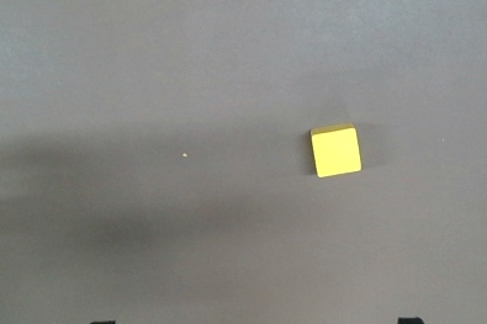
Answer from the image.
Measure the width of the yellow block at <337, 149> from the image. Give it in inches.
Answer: roughly 2.0 in
